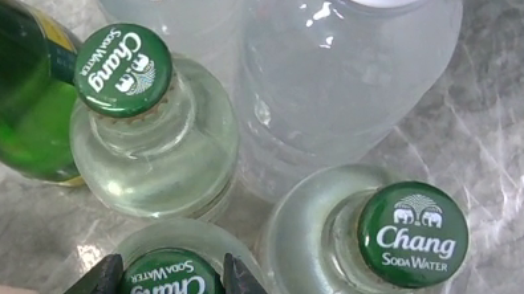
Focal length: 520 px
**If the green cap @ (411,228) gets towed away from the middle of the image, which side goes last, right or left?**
left

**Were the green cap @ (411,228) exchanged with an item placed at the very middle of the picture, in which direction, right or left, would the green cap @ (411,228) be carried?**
left

